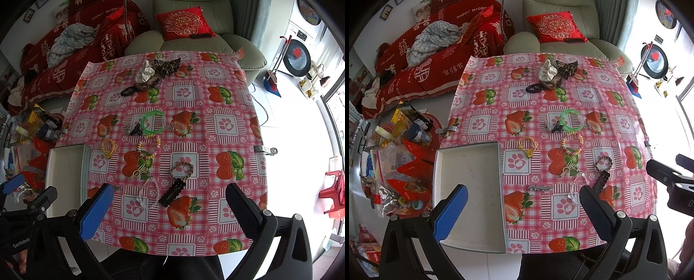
Input: What's the distance from my viewpoint to the white shallow box at (64,172)? [cm] A rough figure will do.
Output: 36
Input: What's the distance from my viewpoint to the black hair clip at (173,192)? [cm] A rough figure will do.
Output: 32
Input: What's the distance from my viewpoint to the spot at pixel (229,106)? [cm] A rough figure will do.
Output: 39
Input: What's the distance from my viewpoint to the spot at pixel (245,112)? [cm] A rough figure will do.
Output: 38
